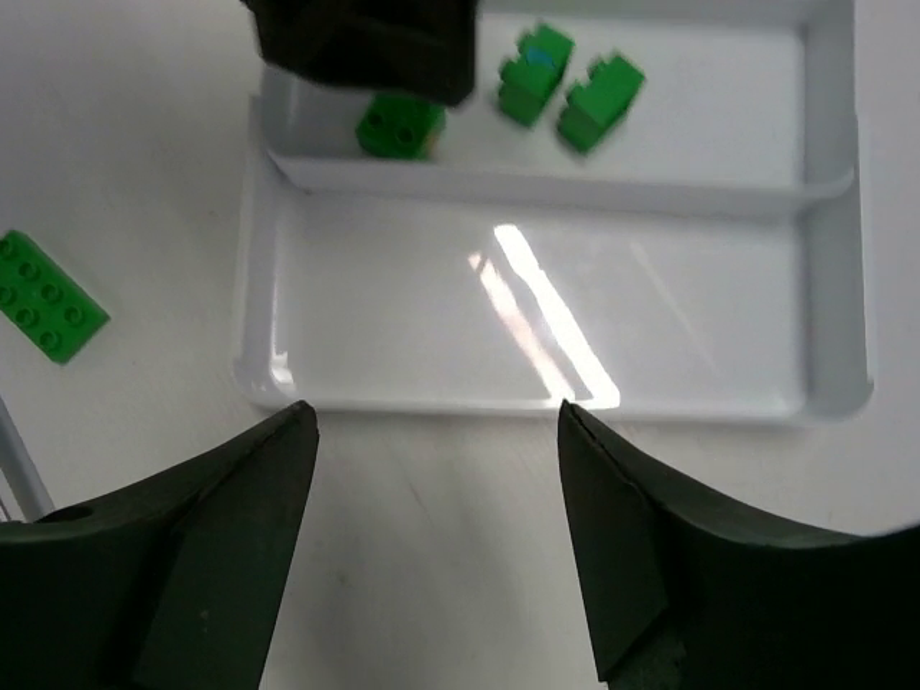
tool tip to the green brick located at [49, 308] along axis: 0.104 m.
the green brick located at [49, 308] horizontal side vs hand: Left.
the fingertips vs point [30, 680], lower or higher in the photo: Higher.
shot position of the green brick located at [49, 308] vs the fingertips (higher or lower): Higher.
